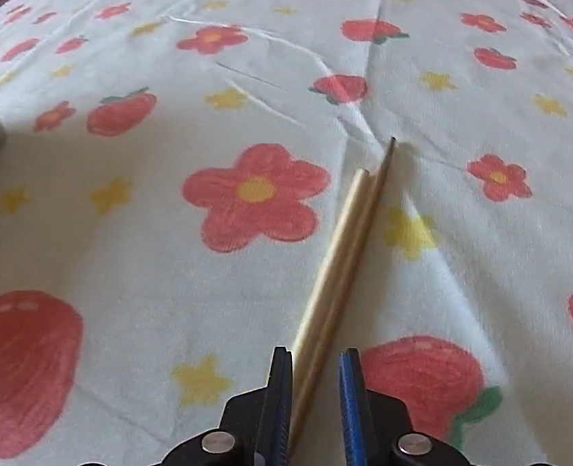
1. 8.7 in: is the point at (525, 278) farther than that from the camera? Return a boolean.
False
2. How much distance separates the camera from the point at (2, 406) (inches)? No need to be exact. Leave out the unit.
5
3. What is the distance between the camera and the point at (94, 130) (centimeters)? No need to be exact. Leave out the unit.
25
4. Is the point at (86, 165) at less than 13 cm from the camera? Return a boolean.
False
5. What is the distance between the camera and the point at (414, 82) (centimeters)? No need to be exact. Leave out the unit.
25
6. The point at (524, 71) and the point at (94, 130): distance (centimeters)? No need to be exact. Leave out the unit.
31
